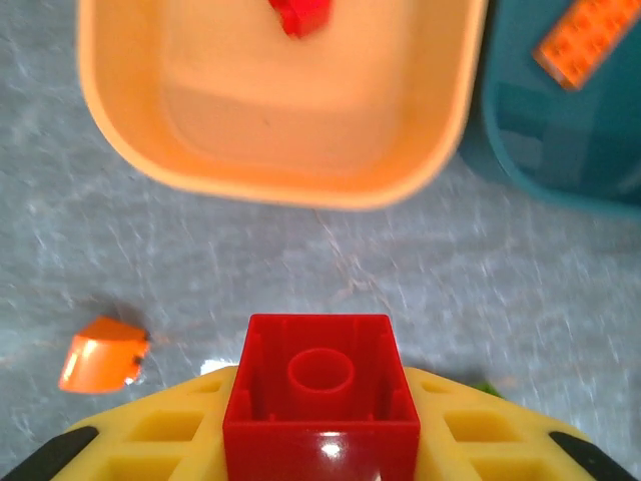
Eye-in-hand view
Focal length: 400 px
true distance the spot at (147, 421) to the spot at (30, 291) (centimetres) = 22
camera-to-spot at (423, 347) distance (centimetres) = 26
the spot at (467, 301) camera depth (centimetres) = 26
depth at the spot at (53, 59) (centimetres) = 21
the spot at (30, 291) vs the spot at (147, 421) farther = spot at (30, 291)
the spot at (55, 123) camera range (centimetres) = 22
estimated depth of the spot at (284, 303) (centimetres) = 25
